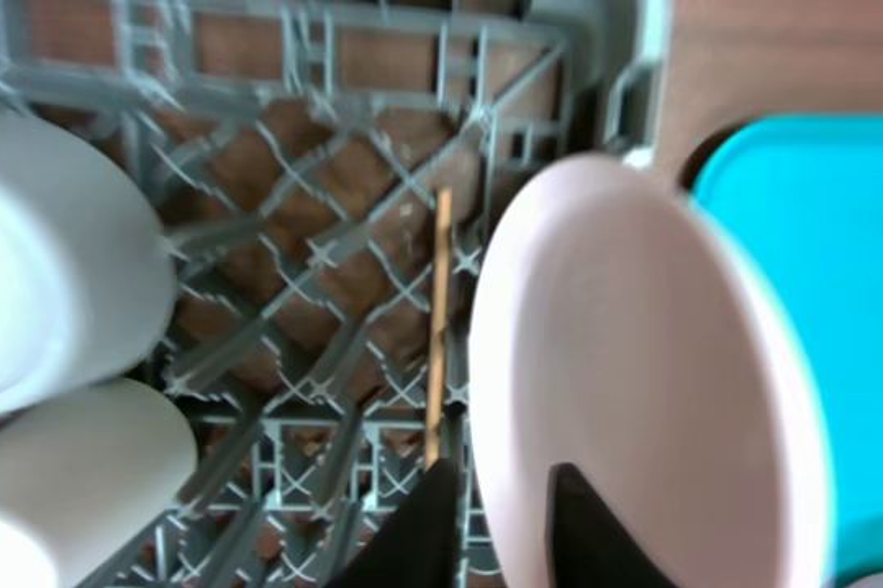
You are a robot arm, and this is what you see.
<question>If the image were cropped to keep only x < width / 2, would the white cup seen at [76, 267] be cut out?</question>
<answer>no</answer>
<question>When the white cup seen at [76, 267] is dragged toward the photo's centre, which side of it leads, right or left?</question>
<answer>right</answer>
